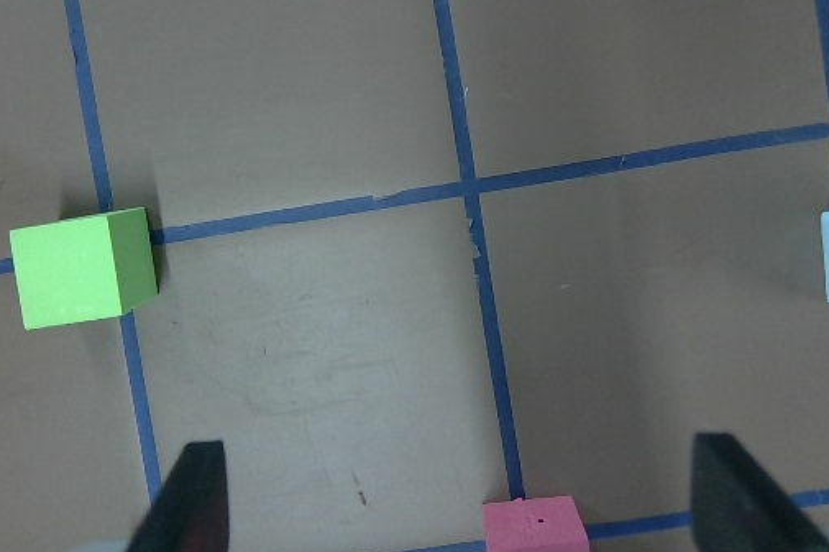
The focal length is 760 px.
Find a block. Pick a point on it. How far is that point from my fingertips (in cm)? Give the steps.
Where the fingertips would meet: pixel (454, 453), depth: about 16.0 cm
Block: pixel (82, 268), depth: about 45.0 cm
Ahead = object depth - fingertip depth = 45.0 - 16.0 = 29.0 cm
Right of the fingertips: about -19.7 cm
Down from the fingertips: about -0.5 cm
Distance = sqrt(ahead^2 + right^2 + down^2) = sqrt(29.0^2 + (-19.7)^2 + (-0.5)^2) = 35.1 cm
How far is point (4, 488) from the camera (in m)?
0.52
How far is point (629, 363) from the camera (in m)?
0.50
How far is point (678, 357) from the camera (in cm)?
50.0
